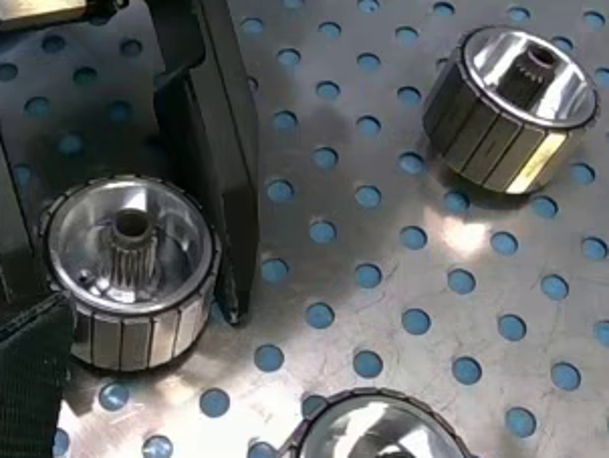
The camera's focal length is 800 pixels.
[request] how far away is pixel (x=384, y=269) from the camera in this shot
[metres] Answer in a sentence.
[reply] Relative to the camera, pixel (x=384, y=269) sits at a depth of 0.180 metres.
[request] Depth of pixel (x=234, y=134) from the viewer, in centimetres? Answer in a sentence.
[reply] The z-distance from the camera to pixel (x=234, y=134) is 16.3 centimetres.
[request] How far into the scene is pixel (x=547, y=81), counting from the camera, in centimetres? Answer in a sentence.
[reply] The camera sees pixel (x=547, y=81) at a depth of 17.9 centimetres.
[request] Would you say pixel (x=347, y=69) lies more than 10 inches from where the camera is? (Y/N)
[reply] N
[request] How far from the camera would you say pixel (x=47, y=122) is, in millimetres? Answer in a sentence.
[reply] The camera sees pixel (x=47, y=122) at a depth of 191 millimetres.
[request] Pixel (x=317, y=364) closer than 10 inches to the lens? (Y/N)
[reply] Y
